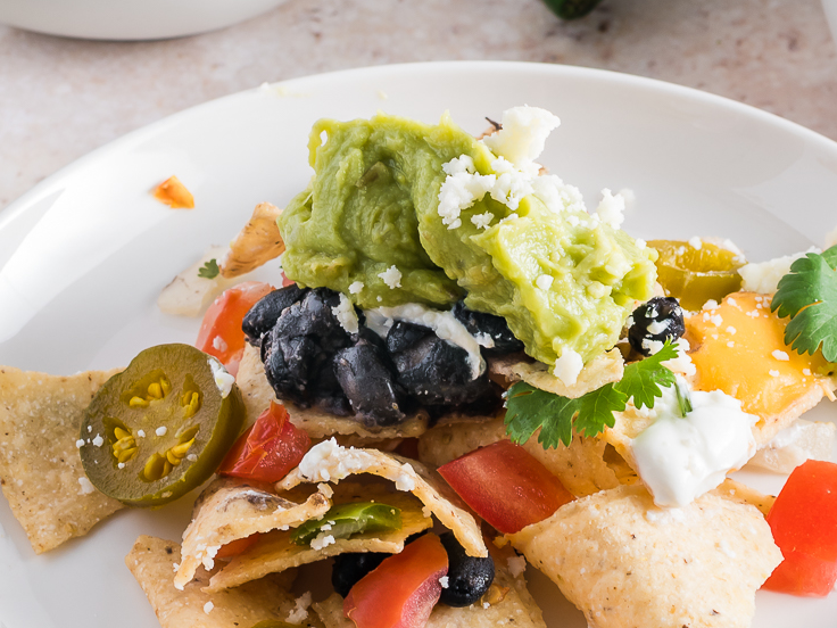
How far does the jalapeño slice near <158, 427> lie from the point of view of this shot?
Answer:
20in
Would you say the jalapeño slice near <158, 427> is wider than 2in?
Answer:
no
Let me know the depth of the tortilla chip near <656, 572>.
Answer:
18in
